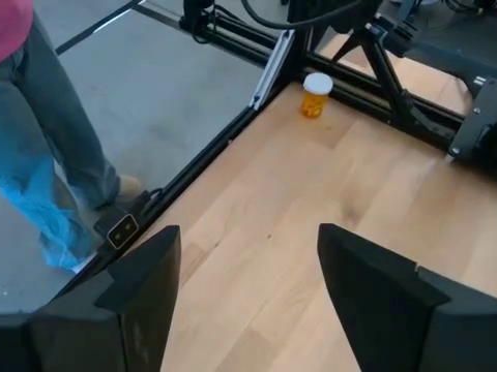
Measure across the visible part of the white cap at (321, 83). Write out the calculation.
Real span ≈ 4.7 cm
Edge pixels: (303, 83), (332, 83)
Apparent span = 332 - 303 = 29 px
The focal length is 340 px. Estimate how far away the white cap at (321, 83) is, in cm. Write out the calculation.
Distance = focal length · real span / apparent span = 340 · 4.7 / 29 = 55.1 cm
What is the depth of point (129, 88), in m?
1.796
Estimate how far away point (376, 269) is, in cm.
7.4
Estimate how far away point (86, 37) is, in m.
2.044
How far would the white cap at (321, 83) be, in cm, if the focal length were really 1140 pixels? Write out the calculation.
Distance = focal length · real span / apparent span = 1140 · 4.7 / 29 = 184.8 cm
